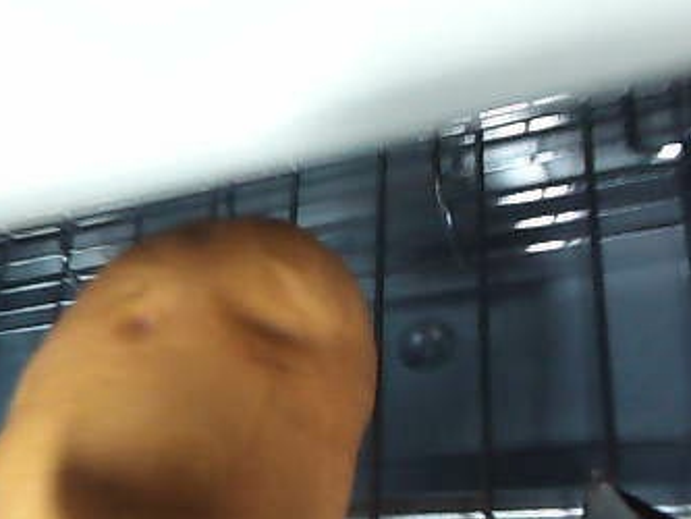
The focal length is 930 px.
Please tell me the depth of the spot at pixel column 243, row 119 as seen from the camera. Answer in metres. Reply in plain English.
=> It's about 0.099 m away.
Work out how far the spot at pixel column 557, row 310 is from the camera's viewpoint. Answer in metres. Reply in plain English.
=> About 0.280 m from the camera.
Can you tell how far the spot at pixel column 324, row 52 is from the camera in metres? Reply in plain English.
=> 0.093 m.
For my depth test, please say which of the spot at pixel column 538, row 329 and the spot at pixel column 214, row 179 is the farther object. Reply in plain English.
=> The spot at pixel column 538, row 329 is further away.
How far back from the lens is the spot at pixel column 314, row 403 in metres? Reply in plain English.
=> The camera is 0.156 m from the spot at pixel column 314, row 403.
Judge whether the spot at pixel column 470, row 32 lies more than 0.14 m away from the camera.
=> No.
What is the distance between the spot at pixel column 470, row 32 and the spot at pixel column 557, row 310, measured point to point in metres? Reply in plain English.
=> Roughly 0.199 m.
